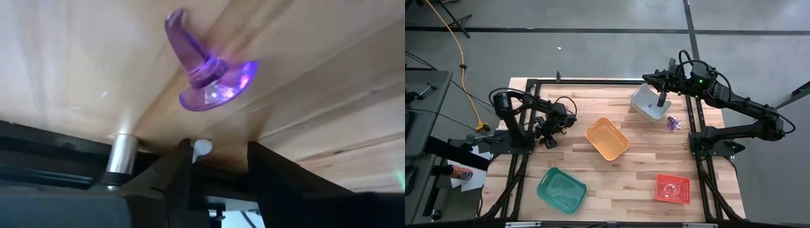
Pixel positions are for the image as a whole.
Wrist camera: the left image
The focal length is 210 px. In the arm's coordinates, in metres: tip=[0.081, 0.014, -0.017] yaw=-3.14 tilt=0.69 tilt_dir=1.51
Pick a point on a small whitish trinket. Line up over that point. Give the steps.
Small whitish trinket: at (202, 147)
Spot straight below the gripper: (222, 148)
Gap right in the picture ≈ -0.011 m
Gap up in the picture ≈ 0.006 m
Picture right, in the arm's axes = (cos(yaw), sin(yaw)) = (cos(-3.14), sin(-3.14)) = (-1.000, -0.002)
Picture up, in the arm's axes = (-sin(yaw), cos(yaw)) = (0.002, -1.000)
Move = gap right × picture right + gap up × picture up = -0.011 × (-1.000, -0.002) + 0.006 × (0.002, -1.000) = (0.011, -0.006) m
New position = tip + move = (0.081, 0.014) + (0.011, -0.006) = (0.092, 0.008) m
Distance to move = √(0.011² + (-0.006)²) = 0.013 m
Lined up before the move (within 0.02 m)? 0.013 < 0.02, so yes
